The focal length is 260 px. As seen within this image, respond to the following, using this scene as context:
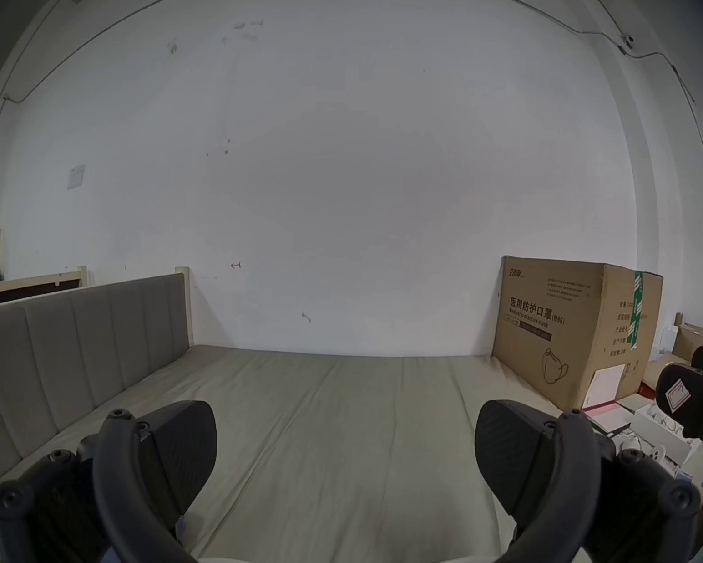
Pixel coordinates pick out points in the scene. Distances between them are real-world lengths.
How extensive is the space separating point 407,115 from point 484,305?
3.212 feet

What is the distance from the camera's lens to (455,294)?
1138mm

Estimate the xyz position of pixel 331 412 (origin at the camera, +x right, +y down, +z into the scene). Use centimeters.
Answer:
(-5.4, 37.5, 67.7)

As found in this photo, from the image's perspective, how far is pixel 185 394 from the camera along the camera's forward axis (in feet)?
2.17

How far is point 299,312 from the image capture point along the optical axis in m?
1.12

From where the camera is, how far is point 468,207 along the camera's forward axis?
109.8 cm

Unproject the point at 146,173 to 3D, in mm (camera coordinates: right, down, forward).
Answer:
(-1093, -590, 1025)

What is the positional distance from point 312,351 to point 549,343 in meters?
0.99

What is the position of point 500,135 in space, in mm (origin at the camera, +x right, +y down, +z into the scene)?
(767, -754, 1056)

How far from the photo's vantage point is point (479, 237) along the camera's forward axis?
1.11 meters

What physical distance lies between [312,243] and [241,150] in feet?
1.86

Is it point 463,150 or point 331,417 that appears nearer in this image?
point 331,417

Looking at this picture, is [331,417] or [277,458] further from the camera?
[331,417]

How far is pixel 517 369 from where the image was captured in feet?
3.05

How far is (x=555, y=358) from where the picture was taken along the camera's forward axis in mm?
708

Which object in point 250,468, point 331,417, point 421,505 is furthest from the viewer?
point 331,417

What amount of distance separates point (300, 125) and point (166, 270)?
0.96 m

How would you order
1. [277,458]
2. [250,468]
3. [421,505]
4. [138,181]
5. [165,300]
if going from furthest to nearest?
[138,181], [165,300], [277,458], [250,468], [421,505]

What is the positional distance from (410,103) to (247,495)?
1513mm

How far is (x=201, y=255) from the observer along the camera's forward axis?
1.08 meters

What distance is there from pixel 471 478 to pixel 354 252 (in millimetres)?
915

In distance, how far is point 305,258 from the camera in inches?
43.36

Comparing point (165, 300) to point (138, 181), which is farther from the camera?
point (138, 181)
